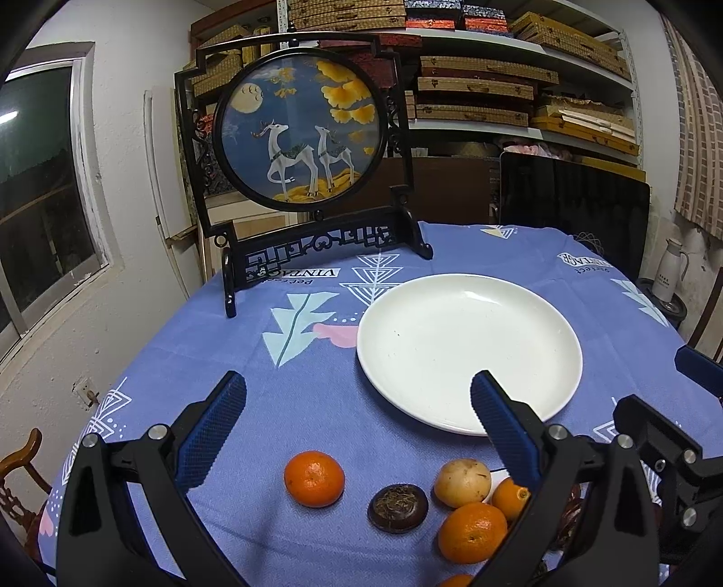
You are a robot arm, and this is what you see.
[request] checking depth order, the surface at (184,266) or the surface at (394,332) nearer the camera?
a: the surface at (184,266)
b: the surface at (394,332)
[reply] b: the surface at (394,332)
[request] checking depth order, the surface at (333,263) or the surface at (444,454) nearer the camera?
a: the surface at (333,263)
b: the surface at (444,454)
[reply] b: the surface at (444,454)
[request] checking depth order, the surface at (483,379) or the surface at (422,367) nearer the camera?
a: the surface at (422,367)
b: the surface at (483,379)
[reply] b: the surface at (483,379)
[request] Looking at this photo, what's the depth of the surface at (456,217)?
a: 234.3 cm
b: 115.5 cm
[reply] b: 115.5 cm
[request] how far between the surface at (444,454) and the surface at (422,367)
a: 10.0 cm
b: 6.4 cm
[reply] a: 10.0 cm
[request] Next, the distance between the surface at (483,379) and the surface at (333,263).
a: 21.5 cm
b: 31.3 cm
c: 45.7 cm
d: 14.7 cm
[reply] c: 45.7 cm
[request] Distance from the surface at (456,217) to the surface at (184,266)?
a: 62.4 cm
b: 139.8 cm
c: 41.7 cm
d: 93.4 cm
[reply] b: 139.8 cm
